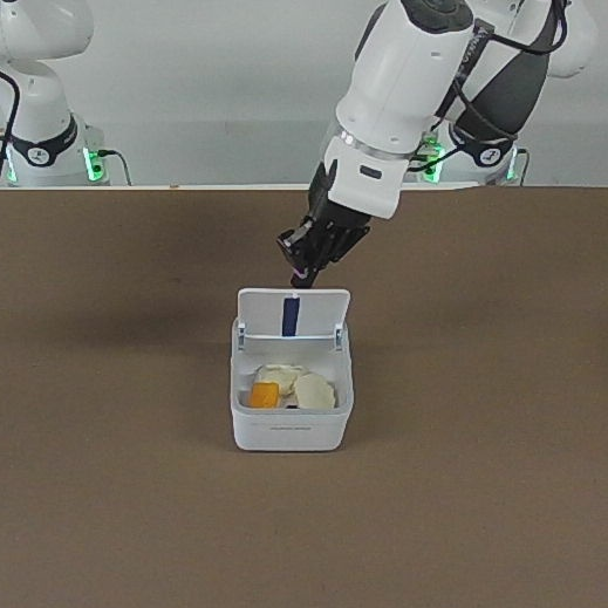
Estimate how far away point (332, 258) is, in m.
0.81
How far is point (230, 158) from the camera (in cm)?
200.3
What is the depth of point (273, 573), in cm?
86.3
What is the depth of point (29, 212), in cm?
120.7
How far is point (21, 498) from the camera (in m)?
0.91
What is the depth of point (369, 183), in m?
0.67
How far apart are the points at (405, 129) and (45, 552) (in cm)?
64.2
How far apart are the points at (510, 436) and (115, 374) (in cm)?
55.4
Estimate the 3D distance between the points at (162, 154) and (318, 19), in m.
0.56
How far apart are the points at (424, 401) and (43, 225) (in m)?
0.67
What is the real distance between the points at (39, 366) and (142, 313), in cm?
16.7
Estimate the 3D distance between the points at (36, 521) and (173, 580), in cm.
19.0
